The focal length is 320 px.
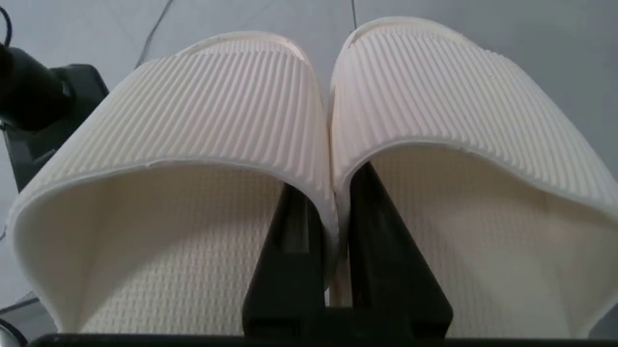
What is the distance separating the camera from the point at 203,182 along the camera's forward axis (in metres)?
0.13

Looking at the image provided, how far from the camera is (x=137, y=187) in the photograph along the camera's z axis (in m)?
0.12

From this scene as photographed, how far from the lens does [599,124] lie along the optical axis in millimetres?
479

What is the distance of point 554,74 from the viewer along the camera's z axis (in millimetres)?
518

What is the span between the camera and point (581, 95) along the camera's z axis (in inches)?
19.59

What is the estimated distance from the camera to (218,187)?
127 millimetres

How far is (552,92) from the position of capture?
0.51 meters

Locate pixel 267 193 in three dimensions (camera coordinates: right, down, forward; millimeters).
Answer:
(-14, 8, 124)

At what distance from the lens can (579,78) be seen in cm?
50.5

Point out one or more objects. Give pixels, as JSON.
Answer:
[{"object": "white slippers", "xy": [222, 115]}]
